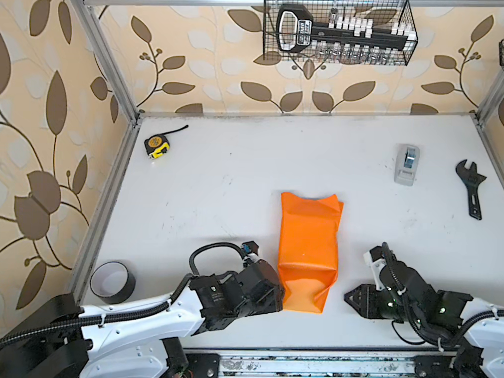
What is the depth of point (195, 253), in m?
0.786
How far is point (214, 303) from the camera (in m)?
0.601
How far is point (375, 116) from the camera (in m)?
1.236
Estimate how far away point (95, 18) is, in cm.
99.6
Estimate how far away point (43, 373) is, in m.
0.422
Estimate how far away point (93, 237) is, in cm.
100.7
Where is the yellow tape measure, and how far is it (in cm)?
(155, 145), 110.4 cm
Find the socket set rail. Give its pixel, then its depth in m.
(297, 32), 0.862 m
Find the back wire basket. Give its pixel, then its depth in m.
(306, 21), 0.833 m
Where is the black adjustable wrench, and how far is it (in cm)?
(470, 175), 105.8 cm
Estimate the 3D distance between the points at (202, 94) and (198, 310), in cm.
77.7
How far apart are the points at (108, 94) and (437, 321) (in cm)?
106.6
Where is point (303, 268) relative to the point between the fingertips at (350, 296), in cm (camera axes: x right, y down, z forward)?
-10.7, -6.6, 0.1
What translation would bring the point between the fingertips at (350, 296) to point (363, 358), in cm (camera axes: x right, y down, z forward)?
1.7, 10.6, -6.6
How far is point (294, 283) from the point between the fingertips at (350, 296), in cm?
13.2
